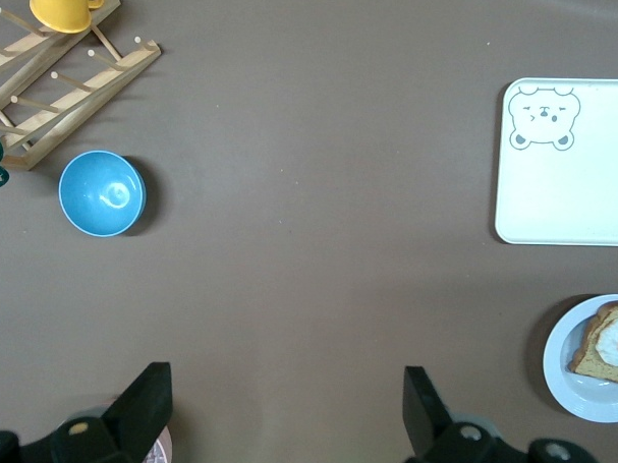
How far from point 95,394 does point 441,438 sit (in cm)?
77.4

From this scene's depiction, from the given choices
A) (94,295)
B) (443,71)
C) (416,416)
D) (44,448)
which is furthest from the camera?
(94,295)

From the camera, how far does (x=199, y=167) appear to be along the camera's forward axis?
66.6 centimetres

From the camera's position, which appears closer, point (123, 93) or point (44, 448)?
point (44, 448)

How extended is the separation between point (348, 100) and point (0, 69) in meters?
0.515

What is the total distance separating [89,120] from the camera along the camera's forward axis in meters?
0.666

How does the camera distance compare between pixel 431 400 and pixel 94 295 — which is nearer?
pixel 431 400

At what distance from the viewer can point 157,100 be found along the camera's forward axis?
2.163 ft

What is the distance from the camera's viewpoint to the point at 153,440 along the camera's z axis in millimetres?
135

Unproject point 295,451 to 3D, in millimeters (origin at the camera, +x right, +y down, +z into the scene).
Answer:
(-24, 399, 704)

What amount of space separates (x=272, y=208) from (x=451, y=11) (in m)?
0.428

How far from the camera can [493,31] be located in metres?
0.630

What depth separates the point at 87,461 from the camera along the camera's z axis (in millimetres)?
88

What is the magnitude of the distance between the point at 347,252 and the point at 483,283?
0.237 meters

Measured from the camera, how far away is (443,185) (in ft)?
2.147

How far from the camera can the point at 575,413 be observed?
644 millimetres

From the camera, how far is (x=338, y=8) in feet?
2.088

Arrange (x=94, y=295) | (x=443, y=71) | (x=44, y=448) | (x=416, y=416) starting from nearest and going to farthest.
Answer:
(x=44, y=448) < (x=416, y=416) < (x=443, y=71) < (x=94, y=295)

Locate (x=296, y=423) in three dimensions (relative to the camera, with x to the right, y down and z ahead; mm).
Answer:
(-22, 345, 700)

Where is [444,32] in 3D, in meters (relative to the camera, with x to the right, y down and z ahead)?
(0.218, -0.321, 0.633)

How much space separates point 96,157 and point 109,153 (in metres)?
0.029

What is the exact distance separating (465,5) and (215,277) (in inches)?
23.83

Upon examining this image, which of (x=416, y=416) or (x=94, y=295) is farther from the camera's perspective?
(x=94, y=295)
